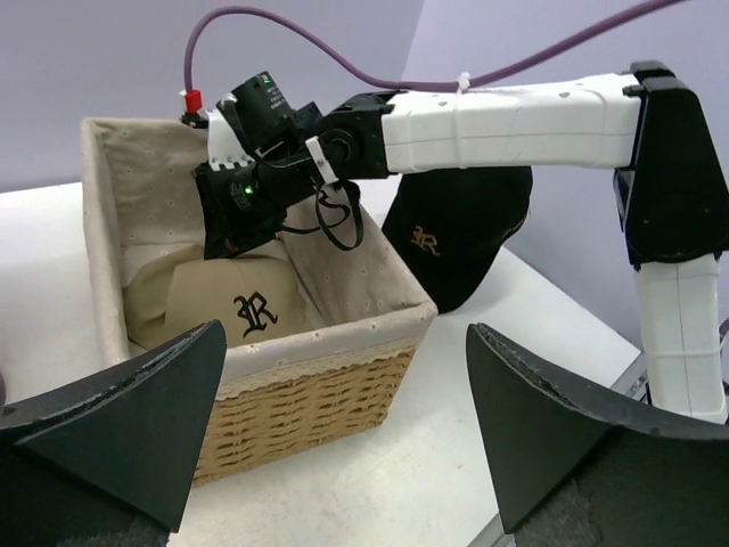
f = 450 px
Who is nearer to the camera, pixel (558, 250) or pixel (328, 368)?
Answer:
pixel (328, 368)
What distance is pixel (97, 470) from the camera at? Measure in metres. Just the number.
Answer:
0.079
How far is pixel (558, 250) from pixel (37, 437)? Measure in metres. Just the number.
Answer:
0.877
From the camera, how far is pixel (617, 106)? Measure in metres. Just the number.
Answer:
0.291
